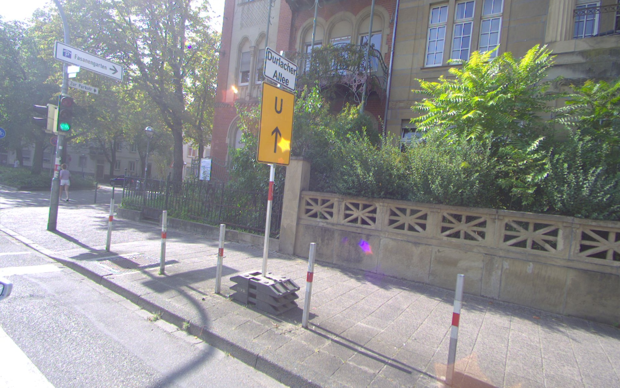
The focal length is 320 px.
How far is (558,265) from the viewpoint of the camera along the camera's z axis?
466cm

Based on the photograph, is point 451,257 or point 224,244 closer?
point 451,257

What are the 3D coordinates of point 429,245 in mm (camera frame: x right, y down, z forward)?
(2052, 719, 5533)

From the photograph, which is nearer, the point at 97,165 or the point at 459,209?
the point at 459,209

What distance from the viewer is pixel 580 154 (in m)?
5.00

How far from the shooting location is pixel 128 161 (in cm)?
5152

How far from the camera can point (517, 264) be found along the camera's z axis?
4884 mm

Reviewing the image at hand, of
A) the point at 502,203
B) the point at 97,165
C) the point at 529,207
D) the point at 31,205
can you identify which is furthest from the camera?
the point at 97,165

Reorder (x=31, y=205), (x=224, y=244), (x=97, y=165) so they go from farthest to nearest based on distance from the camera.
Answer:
(x=97, y=165) > (x=31, y=205) > (x=224, y=244)

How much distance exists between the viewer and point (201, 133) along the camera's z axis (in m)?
24.3

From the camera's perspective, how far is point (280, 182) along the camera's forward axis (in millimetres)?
7361

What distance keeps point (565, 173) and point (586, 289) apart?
5.88 ft

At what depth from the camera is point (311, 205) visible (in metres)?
7.40

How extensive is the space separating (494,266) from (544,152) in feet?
6.39

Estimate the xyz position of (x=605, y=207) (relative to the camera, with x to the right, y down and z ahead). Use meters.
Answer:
(4.26, 0.07, 4.61)

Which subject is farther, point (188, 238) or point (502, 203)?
point (188, 238)

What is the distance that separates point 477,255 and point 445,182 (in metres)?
1.30

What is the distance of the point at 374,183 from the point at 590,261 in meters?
3.32

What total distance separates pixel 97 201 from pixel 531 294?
63.1 feet

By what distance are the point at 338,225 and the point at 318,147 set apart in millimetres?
2110

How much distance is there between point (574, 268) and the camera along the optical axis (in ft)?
15.0

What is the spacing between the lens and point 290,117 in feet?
13.3

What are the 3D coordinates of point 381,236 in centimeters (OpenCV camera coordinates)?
(131, 60, 599)
